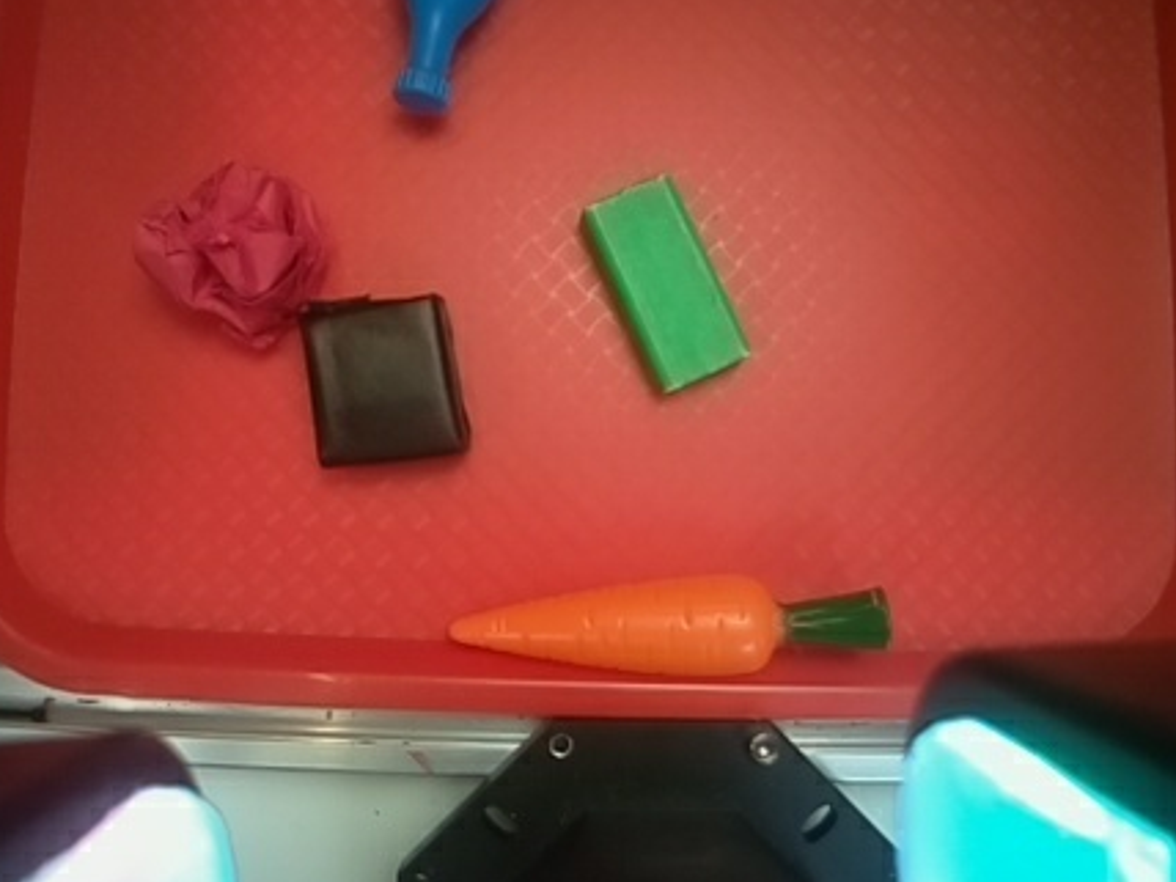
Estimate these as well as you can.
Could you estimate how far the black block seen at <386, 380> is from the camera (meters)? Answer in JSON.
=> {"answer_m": 0.253}
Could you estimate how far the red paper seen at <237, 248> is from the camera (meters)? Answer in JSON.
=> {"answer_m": 0.236}
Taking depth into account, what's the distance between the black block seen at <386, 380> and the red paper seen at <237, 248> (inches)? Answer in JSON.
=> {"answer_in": 2.1}
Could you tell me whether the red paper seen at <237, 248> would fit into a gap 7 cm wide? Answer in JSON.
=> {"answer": true}
